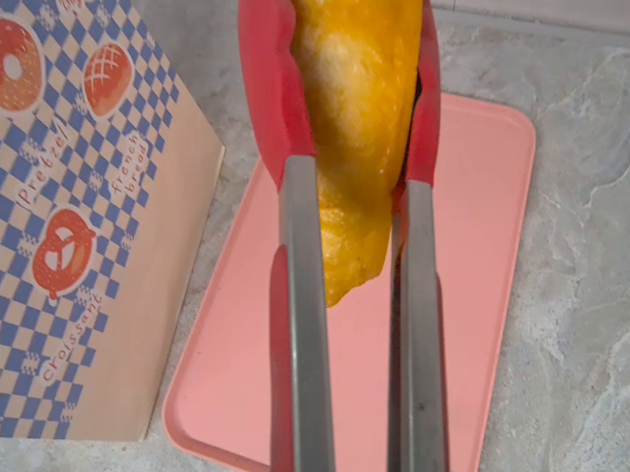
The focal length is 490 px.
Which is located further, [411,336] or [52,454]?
[52,454]

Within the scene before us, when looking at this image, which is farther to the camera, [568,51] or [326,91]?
[568,51]

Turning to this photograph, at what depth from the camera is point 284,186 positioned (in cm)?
9.6

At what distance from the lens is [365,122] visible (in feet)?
0.34

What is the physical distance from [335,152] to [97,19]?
11.87 inches

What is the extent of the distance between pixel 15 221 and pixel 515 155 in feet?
1.37

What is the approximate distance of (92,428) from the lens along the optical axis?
0.38m

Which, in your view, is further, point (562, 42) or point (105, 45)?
point (562, 42)

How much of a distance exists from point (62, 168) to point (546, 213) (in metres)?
0.40

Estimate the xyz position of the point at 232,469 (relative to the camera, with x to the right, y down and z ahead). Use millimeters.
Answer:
(-64, 177, 415)

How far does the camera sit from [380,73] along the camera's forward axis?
0.10 metres

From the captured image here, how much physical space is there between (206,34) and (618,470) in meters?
0.59

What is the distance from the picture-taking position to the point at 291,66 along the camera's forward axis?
0.10m

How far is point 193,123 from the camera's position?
471 millimetres

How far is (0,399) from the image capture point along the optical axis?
304 mm

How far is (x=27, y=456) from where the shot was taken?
0.46 metres

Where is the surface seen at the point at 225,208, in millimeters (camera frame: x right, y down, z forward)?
(-88, -26, 517)
